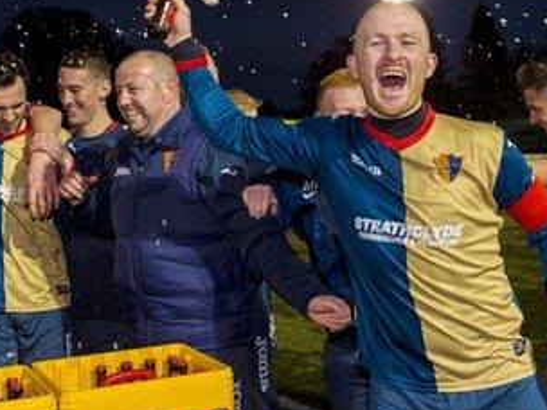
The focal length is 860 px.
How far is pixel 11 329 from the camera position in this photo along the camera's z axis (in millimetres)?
4865

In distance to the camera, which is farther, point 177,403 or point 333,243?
point 333,243

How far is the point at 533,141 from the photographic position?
68689mm

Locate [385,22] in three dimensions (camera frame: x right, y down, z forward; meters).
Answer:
(0.39, -0.65, 3.14)

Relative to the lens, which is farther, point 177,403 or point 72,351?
point 72,351

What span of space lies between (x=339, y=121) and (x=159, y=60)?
1.23m

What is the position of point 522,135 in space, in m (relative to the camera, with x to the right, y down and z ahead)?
(19.56, -5.49, 71.40)

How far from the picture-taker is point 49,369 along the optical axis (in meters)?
2.94

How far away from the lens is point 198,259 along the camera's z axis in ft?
13.1

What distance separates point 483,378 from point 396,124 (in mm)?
933

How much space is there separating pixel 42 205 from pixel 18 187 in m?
0.71

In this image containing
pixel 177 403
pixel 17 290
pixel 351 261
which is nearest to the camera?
pixel 177 403

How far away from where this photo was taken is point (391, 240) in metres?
3.13

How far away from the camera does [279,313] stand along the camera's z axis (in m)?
10.9

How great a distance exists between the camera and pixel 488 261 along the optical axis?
10.3ft

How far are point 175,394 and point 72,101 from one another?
114 inches

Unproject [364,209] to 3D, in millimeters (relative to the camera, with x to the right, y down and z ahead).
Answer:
(326, 16, 3196)

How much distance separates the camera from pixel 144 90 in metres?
4.14

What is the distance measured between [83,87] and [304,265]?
2.02 meters

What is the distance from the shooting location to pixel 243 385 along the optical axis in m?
4.07

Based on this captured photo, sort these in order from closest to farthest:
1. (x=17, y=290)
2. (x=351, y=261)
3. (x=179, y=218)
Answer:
(x=351, y=261), (x=179, y=218), (x=17, y=290)

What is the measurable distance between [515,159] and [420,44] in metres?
0.52

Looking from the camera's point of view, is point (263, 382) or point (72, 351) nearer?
point (263, 382)
